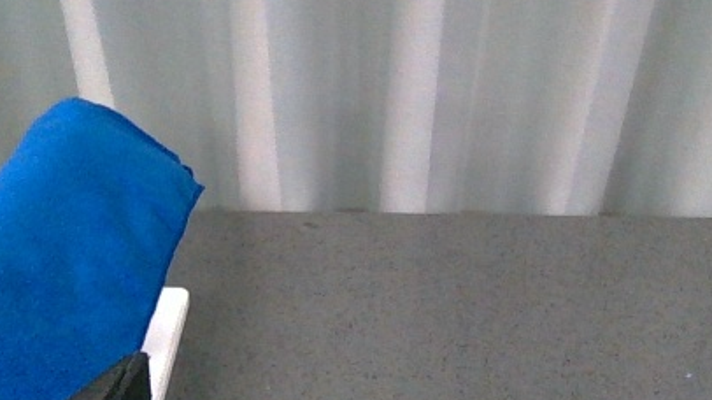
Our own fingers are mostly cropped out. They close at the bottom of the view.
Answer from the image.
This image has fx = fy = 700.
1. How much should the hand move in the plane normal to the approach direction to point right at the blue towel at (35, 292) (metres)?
Left by 0.164 m, then down by 0.117 m
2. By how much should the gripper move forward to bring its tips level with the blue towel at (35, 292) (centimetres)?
19.3 cm
